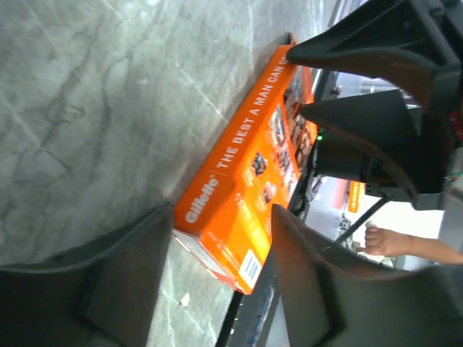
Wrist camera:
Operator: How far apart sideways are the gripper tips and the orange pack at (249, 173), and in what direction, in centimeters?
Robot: right: 1.7 centimeters
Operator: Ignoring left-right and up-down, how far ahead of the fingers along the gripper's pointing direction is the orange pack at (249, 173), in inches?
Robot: 1.2 inches
